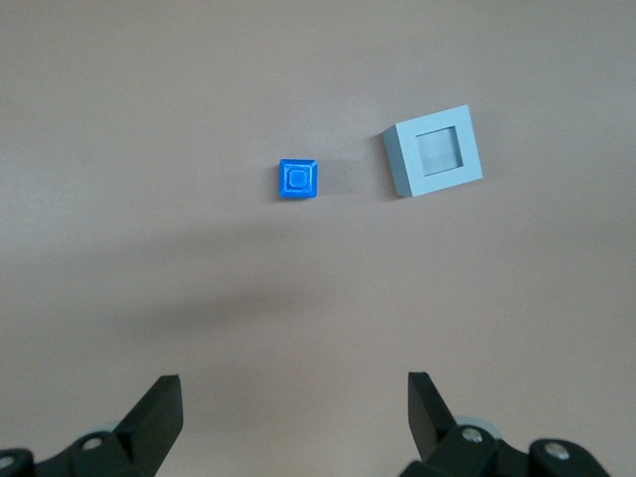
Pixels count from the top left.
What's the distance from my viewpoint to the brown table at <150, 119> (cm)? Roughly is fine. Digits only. 52
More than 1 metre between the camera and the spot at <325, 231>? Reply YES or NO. NO
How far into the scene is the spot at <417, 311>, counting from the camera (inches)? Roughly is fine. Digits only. 22
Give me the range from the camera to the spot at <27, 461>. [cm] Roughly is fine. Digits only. 10
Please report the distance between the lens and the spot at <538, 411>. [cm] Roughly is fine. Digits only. 59
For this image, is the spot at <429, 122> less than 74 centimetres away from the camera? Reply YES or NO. YES
